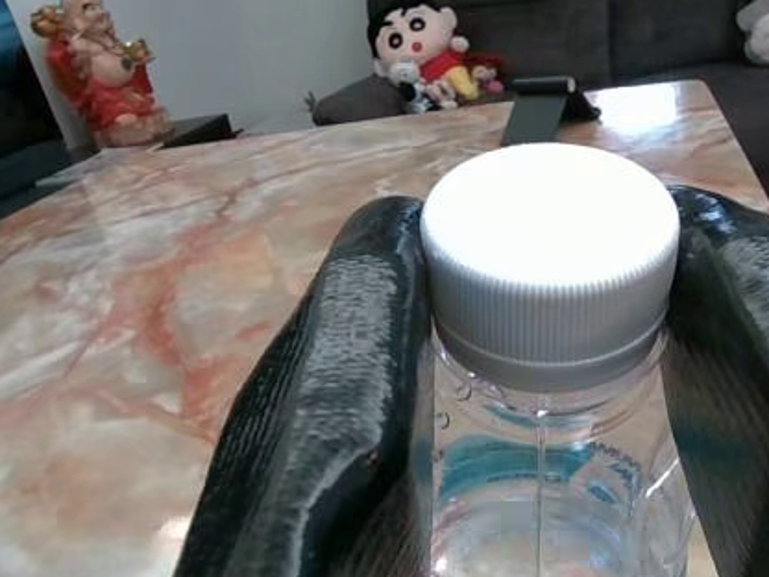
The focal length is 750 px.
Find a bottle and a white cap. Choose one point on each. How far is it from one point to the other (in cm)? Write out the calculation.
Bottle: at (527, 202), depth ≈ 8.5 cm
White cap: at (548, 237), depth ≈ 7.9 cm
Gap across the image ≈ 0.5 cm
Depth gap = 8.5 - 7.9 = 0.6 cm
Distance = √(gap across the image² + depth gap²) = √(0.5² + 0.6²) = 0.8 cm
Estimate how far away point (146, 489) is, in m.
0.376
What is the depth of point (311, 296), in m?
0.070
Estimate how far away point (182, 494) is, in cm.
36.7
